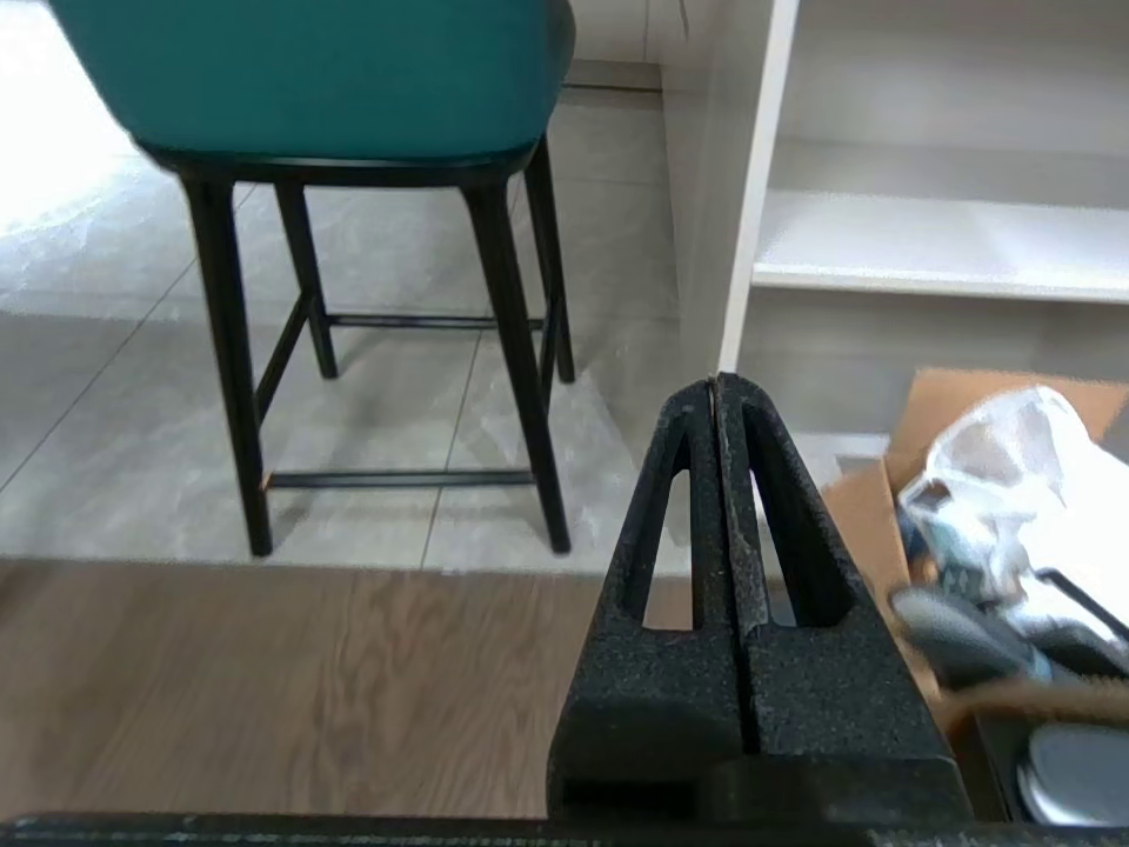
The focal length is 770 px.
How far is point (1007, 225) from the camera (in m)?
0.84
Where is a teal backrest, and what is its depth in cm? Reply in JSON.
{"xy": [280, 78], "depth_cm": 60.0}
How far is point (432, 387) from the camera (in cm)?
130.2
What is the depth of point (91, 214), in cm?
164.2
